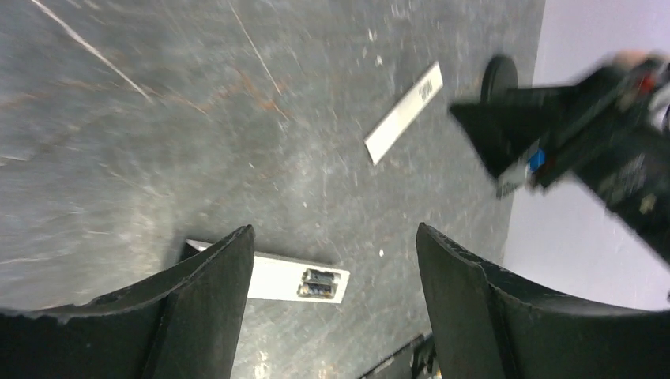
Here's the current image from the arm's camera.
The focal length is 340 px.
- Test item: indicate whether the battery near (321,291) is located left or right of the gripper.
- My answer: left.
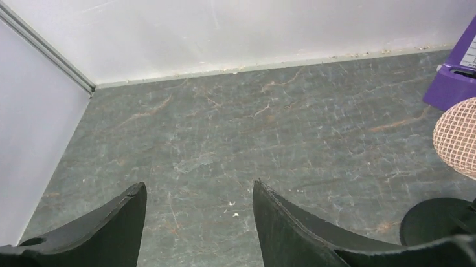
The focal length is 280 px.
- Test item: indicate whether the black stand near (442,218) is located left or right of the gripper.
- My answer: right.
